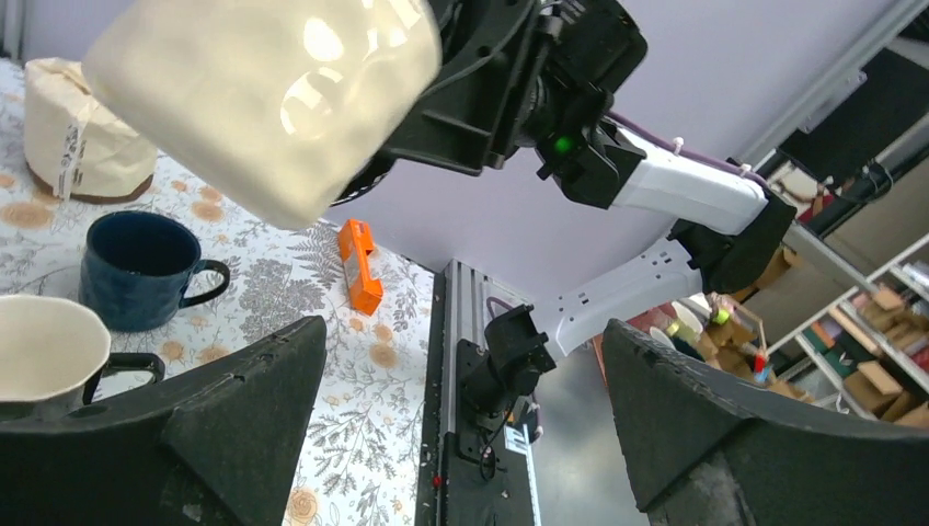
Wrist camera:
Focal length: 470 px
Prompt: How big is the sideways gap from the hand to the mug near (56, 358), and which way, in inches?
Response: Something like 11.0 in to the left.

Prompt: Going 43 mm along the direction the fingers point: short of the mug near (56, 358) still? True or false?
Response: true

